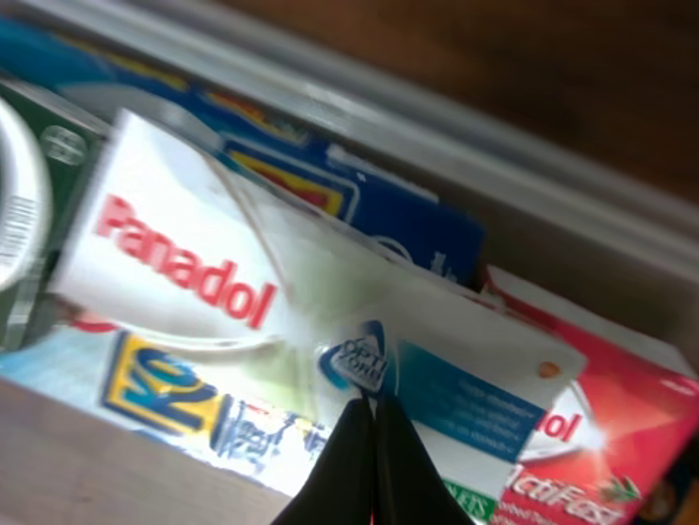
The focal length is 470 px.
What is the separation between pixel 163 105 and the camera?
0.428 feet

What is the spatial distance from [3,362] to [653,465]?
196mm

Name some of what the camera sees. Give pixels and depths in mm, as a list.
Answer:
- Panadol box [203, 263]: 111 mm
- red box [626, 423]: 127 mm

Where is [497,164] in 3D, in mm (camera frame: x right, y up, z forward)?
(49, 32, 152)

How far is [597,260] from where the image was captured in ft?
0.504

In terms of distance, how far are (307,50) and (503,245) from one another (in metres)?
0.090

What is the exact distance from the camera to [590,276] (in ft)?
0.507

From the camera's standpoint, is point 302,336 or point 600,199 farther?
point 600,199

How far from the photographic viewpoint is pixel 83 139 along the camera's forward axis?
0.112 m

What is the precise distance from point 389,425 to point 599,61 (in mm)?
131

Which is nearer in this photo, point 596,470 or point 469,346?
point 469,346

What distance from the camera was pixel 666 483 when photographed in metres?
0.135

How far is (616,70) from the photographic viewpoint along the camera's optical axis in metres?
0.142

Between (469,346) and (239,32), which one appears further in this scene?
(239,32)

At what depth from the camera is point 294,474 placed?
0.471 ft

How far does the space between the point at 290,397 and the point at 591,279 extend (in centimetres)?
10.7

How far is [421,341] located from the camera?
10.7 centimetres

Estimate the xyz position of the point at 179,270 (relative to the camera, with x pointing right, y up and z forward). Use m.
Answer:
(-0.039, -0.002, 0.112)
